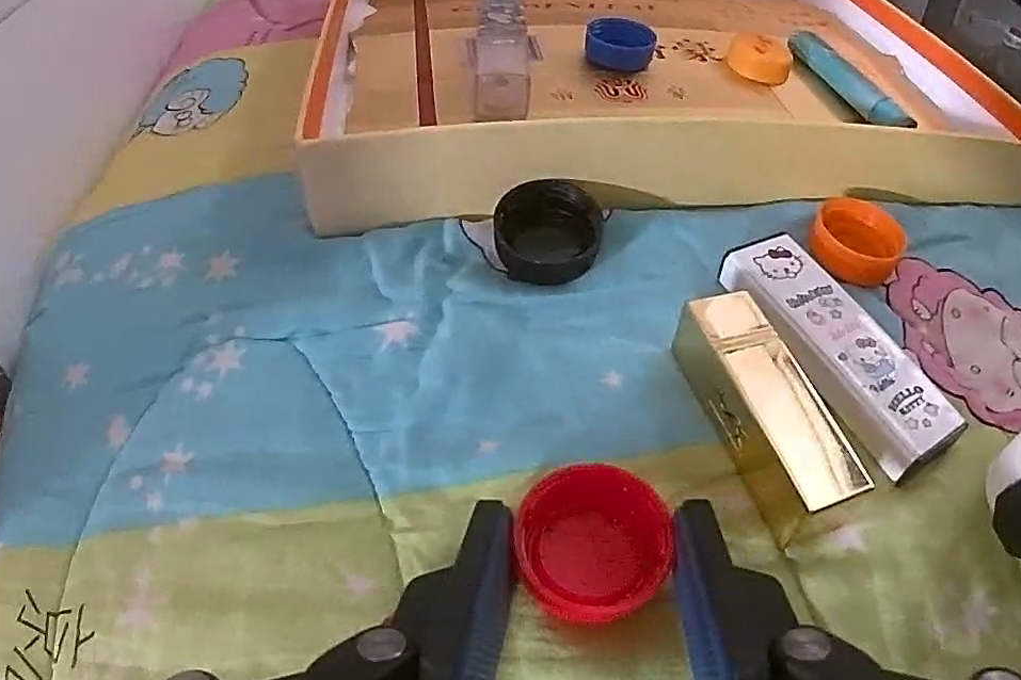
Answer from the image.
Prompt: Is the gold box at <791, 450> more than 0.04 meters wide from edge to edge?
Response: no

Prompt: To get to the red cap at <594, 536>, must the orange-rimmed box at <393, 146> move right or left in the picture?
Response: right

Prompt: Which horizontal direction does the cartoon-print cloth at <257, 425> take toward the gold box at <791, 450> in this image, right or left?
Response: right

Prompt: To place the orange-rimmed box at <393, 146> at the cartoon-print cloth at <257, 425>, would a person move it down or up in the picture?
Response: down

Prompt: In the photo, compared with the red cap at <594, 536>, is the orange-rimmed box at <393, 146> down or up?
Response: up

